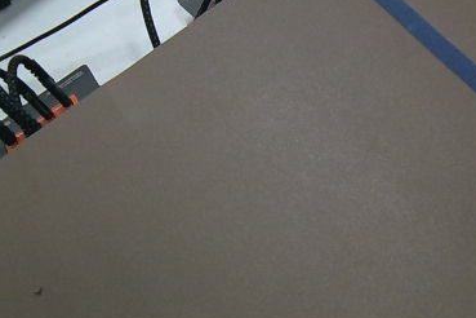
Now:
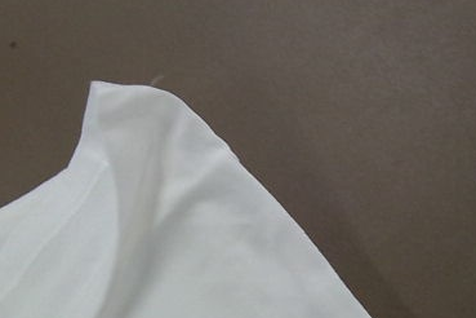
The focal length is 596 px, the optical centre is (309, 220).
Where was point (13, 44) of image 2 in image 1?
[42, 292]
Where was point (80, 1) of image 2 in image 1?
[143, 252]
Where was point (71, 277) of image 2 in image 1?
out of view
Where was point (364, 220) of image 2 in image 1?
out of view
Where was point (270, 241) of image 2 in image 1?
out of view
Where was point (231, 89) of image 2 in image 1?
out of view
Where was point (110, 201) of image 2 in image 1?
out of view
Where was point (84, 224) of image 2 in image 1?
out of view
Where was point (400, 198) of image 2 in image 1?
out of view
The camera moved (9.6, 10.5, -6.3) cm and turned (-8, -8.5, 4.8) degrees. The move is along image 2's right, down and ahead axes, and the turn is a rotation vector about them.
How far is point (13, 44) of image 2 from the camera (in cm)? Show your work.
Same point in image 1: (42, 292)
Lens distortion: small
Without the rotation = (42, 292) rotated by (8, 8.5, -4.8) degrees = (147, 224)
Parallax in y = 224 - 44 = 180 px
Pixels from centre = 224 - 220 = 4 px
Depth = (focal length * move down - pixels from centre * move ahead) / parallax = (596 * 10.5 - 4 * (-6.3)) / 180 = (6258 - (-25.2)) / 180 = 6283.2 / 180 = 34.9 cm
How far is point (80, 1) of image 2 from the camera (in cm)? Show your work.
Same point in image 1: (143, 252)
Lens distortion: small
Without the rotation = (143, 252) rotated by (8, 8.5, -4.8) degrees = (235, 179)
Parallax in y = 179 - 1 = 178 px
Pixels from centre = 179 - 220 = -41 px
Depth = (focal length * move down - pixels from centre * move ahead) / parallax = (596 * 10.5 - (-41) * (-6.3)) / 178 = (6258 - 258.3) / 178 = 5999.7 / 178 = 33.7 cm
